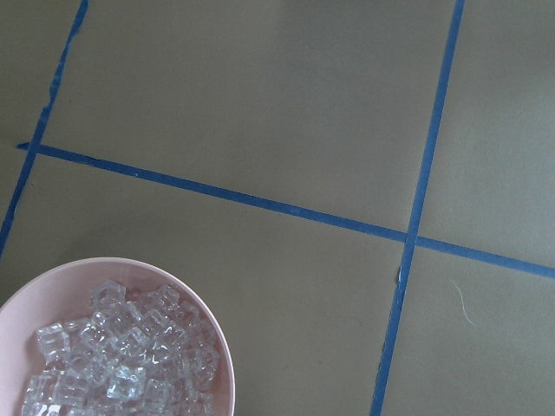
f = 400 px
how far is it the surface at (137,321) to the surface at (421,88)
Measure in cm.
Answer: 36.6
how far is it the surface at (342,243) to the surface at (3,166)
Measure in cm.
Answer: 36.1
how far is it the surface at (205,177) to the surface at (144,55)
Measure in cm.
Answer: 15.1
